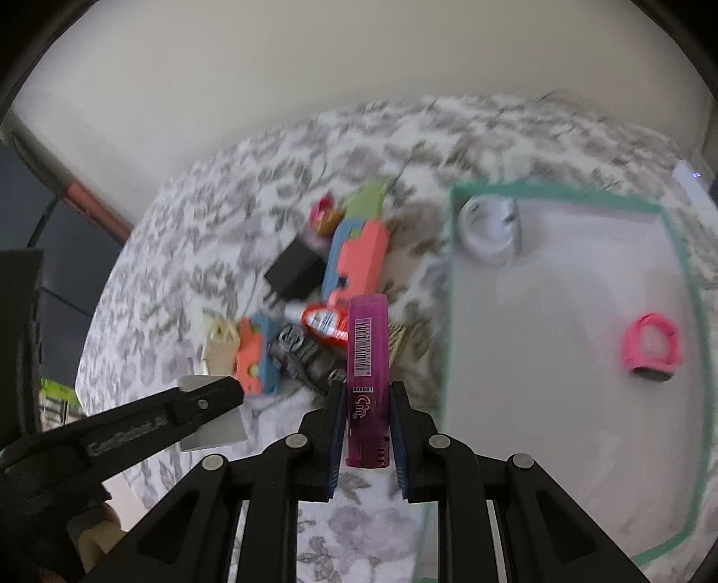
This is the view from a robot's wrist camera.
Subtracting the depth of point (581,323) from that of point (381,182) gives 12 cm.
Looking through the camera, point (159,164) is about 62 cm away.
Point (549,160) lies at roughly 22 cm from the camera.
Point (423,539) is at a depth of 14 cm.
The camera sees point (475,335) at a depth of 18 cm.
